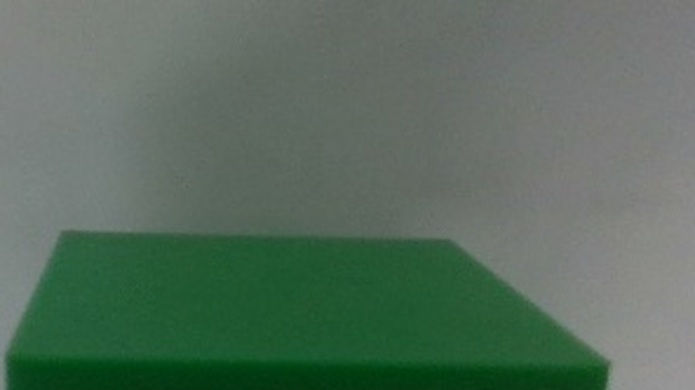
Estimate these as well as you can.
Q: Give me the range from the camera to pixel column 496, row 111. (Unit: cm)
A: Roughly 15.9 centimetres.
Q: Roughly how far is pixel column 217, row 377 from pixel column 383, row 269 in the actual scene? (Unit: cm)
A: Roughly 4.7 centimetres.
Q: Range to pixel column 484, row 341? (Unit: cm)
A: Roughly 11.6 centimetres.
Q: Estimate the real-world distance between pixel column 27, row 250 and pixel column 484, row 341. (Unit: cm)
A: Roughly 6.8 centimetres.
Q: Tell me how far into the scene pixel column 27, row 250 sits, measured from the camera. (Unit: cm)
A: Roughly 14.6 centimetres.
